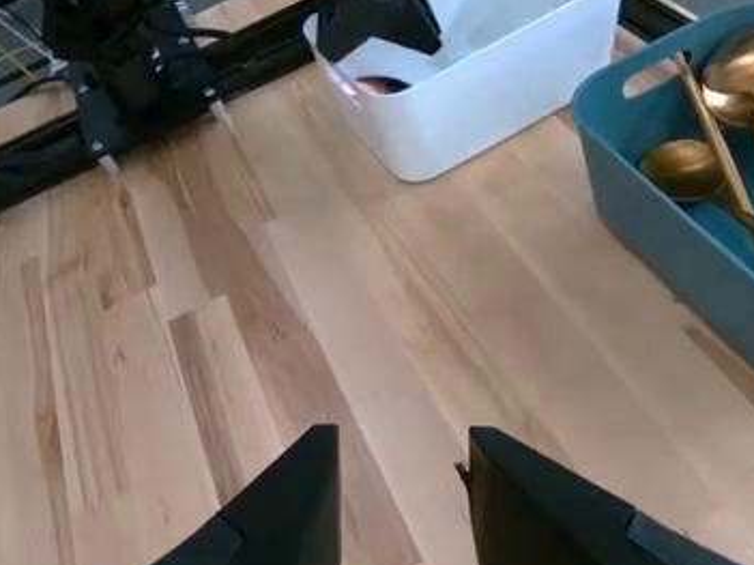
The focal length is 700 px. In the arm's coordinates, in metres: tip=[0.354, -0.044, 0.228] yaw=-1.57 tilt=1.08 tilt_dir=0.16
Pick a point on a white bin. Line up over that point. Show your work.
White bin: pixel (426, 123)
Where the gripper would land: below the image
Error right in the image ≈ -0.008 m
Error up in the image ≈ 0.338 m
Image right, in the arm's axes = (cos(yaw), sin(yaw)) = (cos(-1.57), sin(-1.57)) = (0.001, -1.000)
Image up, in the arm's axes = (-sin(yaw), cos(yaw)) = (1.000, 0.001)
Move = error right × image right + error up × image up = -0.008 × (0.001, -1.000) + 0.338 × (1.000, 0.001) = (0.338, 0.008) m
Goal = tip + move = (0.354, -0.044) + (0.338, 0.008) = (0.692, -0.036) m
Distance to move = √(0.338² + 0.008²) = 0.338 m
Already lined up (within 0.02 m)? 0.338 ≥ 0.02, so no
